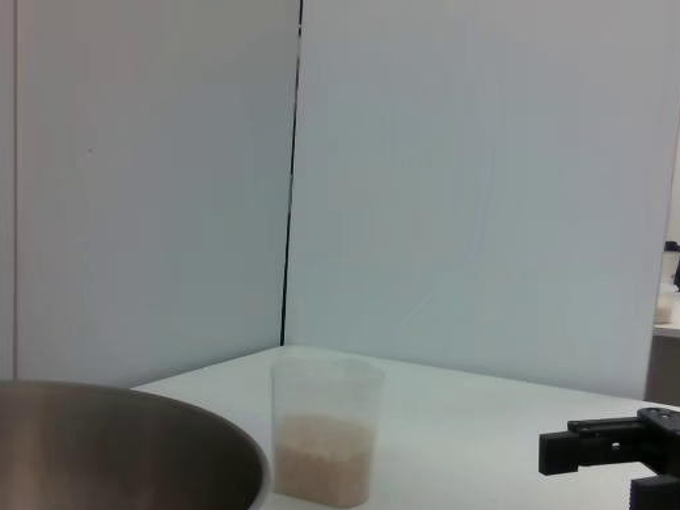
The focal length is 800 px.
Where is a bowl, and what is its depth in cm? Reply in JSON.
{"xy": [33, 505], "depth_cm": 36.8}
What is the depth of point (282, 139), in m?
0.900
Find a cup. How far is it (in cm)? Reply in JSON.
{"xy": [328, 400], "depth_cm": 45.9}
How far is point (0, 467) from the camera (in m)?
0.370
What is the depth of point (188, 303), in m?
0.790
